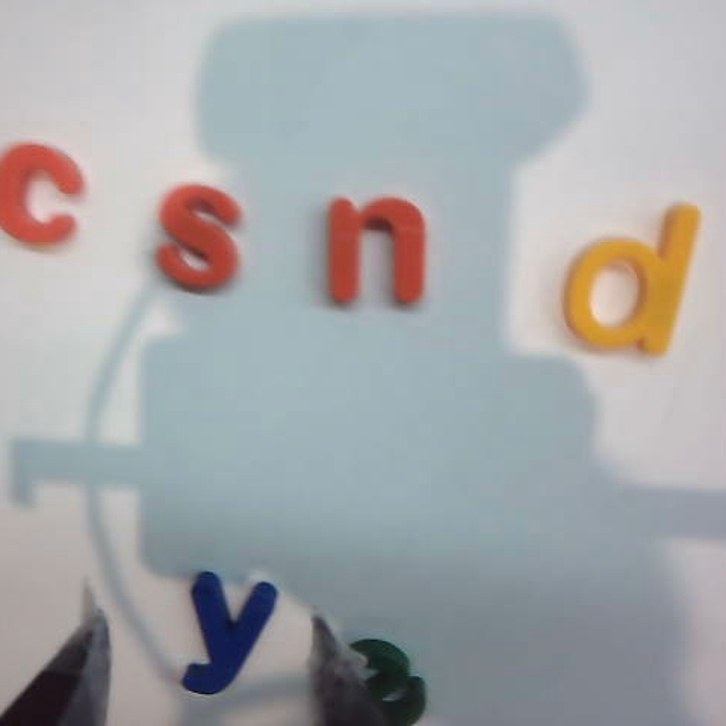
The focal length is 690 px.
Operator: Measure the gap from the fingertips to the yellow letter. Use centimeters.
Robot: about 12.0 centimeters
